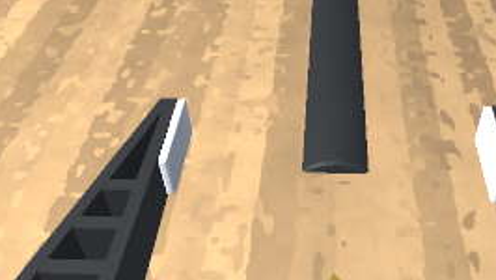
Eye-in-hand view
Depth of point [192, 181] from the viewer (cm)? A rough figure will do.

56 cm

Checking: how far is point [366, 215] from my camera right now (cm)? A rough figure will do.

51 cm

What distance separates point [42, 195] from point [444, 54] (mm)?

488 mm

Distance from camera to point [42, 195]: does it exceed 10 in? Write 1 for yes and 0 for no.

1

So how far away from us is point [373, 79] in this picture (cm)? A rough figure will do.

65 cm

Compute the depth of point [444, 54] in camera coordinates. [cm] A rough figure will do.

67 cm

